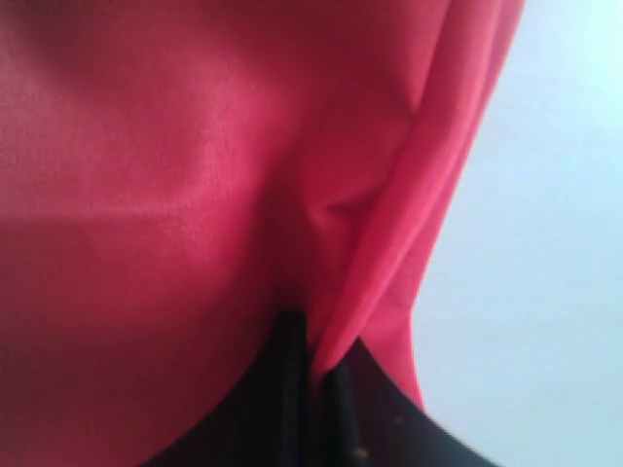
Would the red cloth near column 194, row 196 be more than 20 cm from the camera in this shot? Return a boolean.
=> False
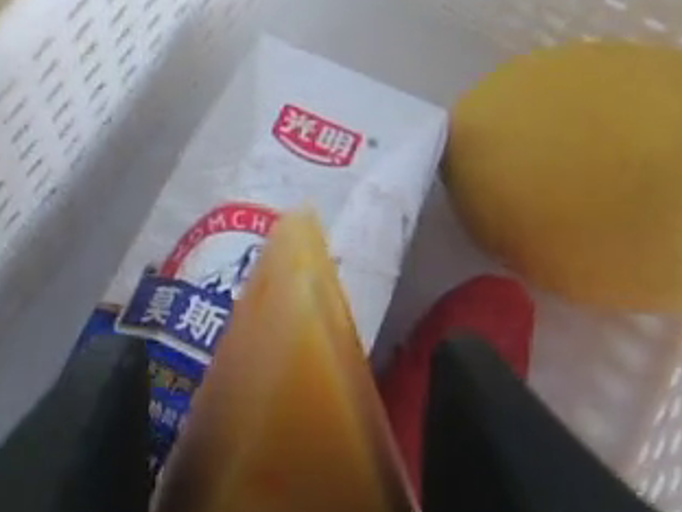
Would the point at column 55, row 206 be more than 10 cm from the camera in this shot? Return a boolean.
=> True
